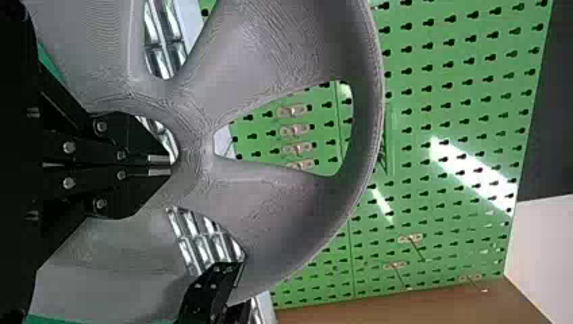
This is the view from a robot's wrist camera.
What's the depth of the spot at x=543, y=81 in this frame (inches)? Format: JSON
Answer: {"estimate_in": 30.6}
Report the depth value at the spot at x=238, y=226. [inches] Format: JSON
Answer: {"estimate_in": 8.6}
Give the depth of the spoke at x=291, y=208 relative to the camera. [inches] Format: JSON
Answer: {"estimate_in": 7.9}
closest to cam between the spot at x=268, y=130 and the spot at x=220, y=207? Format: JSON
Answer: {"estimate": "spot at x=220, y=207"}
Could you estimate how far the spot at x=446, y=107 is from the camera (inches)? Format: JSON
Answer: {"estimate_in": 28.9}
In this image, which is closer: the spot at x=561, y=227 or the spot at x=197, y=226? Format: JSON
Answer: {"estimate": "spot at x=197, y=226"}
